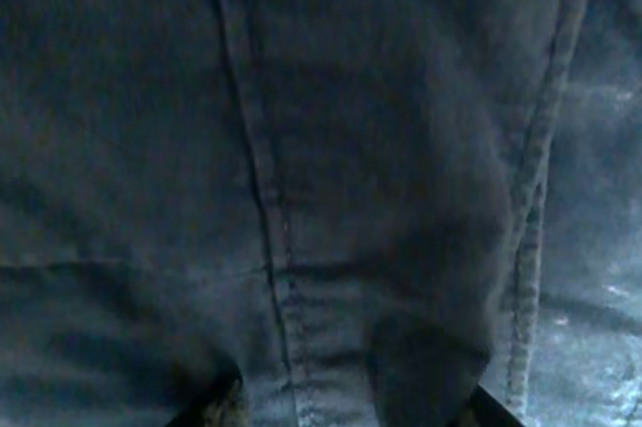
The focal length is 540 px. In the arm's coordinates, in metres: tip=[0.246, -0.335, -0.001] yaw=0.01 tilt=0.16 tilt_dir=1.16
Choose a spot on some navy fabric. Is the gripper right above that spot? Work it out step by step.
Navy fabric: pixel (189, 171)
Spot straight below the gripper: (336, 401)
Error right in the image: about -0.022 m
Error up in the image: about 0.043 m
Image right, in the arm's axes = (cos(yaw), sin(yaw)) = (cos(0.01), sin(0.01)) = (1.000, 0.010)
Image up, in the arm's axes = (-sin(yaw), cos(yaw)) = (-0.010, 1.000)
Move = error right * image right + error up * image up = -0.022 * (1.000, 0.010) + 0.043 * (-0.010, 1.000) = (-0.022, 0.043) m
Target = tip + move = (0.246, -0.335) + (-0.022, 0.043) = (0.224, -0.292) m
Distance to move = sqrt((-0.022)^2 + 0.043^2) = 0.048 m
Lined up (within 0.02 m)? 0.048 >= 0.02, so no
